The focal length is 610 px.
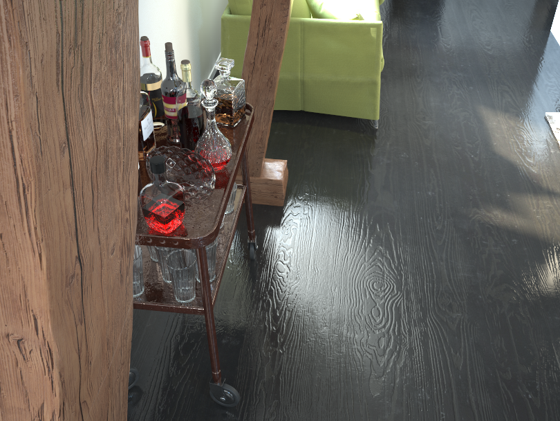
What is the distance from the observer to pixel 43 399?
36cm

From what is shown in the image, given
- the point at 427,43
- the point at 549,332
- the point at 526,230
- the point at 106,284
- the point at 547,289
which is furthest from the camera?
the point at 427,43

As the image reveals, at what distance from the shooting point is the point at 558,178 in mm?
3091

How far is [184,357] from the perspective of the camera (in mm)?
2194

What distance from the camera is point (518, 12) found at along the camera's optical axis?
16.3 feet

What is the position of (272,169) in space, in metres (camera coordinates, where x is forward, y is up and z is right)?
(2.88, 0.19, -0.04)

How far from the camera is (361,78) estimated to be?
3.32 meters

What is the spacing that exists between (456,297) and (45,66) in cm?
236

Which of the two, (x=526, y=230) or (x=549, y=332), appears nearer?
(x=549, y=332)

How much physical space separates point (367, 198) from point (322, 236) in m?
0.37

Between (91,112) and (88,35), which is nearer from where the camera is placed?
(88,35)

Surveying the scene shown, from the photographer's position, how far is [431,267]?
8.43 feet

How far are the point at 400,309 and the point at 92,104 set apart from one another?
2.18 metres

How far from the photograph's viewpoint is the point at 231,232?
82.8 inches

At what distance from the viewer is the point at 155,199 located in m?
1.56

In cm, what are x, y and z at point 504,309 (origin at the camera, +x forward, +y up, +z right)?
(239, -38, 87)

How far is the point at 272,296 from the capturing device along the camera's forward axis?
7.99 ft

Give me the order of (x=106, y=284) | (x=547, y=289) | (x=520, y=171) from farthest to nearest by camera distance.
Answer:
(x=520, y=171)
(x=547, y=289)
(x=106, y=284)

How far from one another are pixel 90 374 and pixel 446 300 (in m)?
2.17

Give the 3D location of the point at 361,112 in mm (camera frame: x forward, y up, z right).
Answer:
(3447, 552, 463)

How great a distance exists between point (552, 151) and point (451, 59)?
1228 millimetres

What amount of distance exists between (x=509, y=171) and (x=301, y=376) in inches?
66.3

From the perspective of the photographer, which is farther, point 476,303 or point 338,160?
point 338,160
